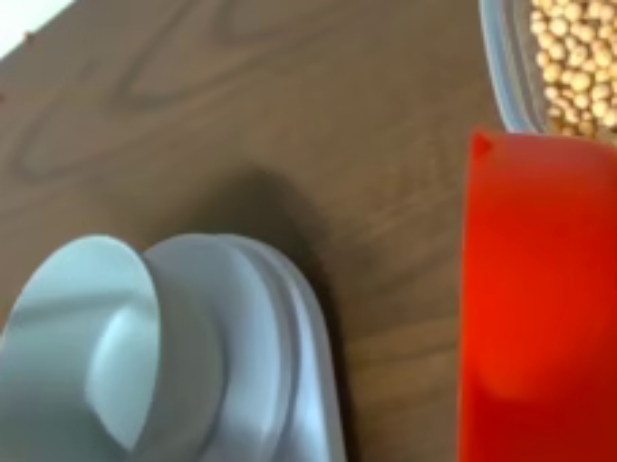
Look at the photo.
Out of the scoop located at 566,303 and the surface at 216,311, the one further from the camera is the surface at 216,311.
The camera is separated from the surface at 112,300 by 433 mm.
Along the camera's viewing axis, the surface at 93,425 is 439 mm out.
